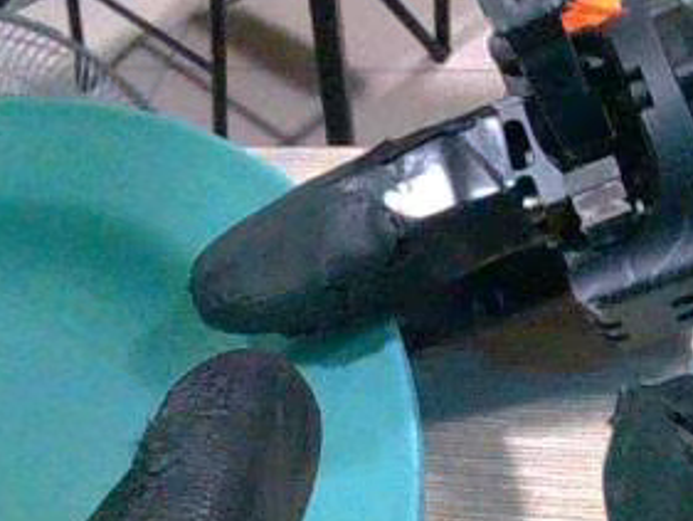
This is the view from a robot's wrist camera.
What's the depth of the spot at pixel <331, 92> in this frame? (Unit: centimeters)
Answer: 85.6
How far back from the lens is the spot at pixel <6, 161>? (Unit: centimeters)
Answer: 22.0
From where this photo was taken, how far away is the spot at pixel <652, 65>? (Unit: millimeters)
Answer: 158
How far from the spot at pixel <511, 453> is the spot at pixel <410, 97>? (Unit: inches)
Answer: 43.3
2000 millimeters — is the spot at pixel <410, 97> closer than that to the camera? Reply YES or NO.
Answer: YES
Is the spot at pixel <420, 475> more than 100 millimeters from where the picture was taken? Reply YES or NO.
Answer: YES
